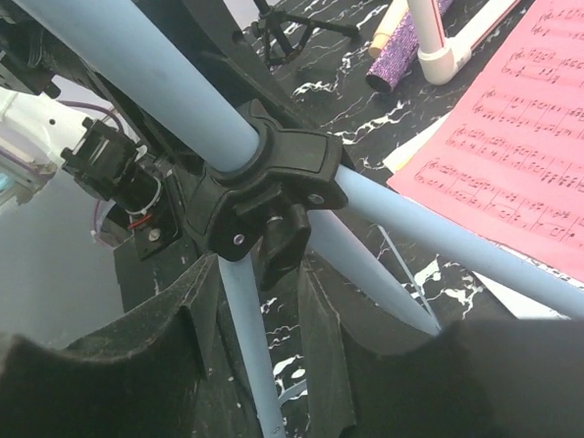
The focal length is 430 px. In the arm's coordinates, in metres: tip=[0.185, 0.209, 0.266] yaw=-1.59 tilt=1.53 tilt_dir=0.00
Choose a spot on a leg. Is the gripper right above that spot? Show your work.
Leg: at (237, 271)
Spot straight below the gripper: (257, 261)
Offset right in the image ≈ -0.012 m
Offset up in the image ≈ 0.002 m
Image right, in the arm's axes = (cos(yaw), sin(yaw)) = (cos(-1.59), sin(-1.59)) = (-0.019, -1.000)
Image up, in the arm's axes = (-sin(yaw), cos(yaw)) = (1.000, -0.019)
Move = offset right · image right + offset up · image up = -0.012 · (-0.019, -1.000) + 0.002 · (1.000, -0.019) = (0.002, 0.012) m
Goal = tip + move = (0.185, 0.209) + (0.002, 0.012) = (0.187, 0.221) m
Length of the move = √(0.002² + 0.012²) = 0.012 m
Lined up (within 0.02 m)? 0.012 < 0.02, so yes
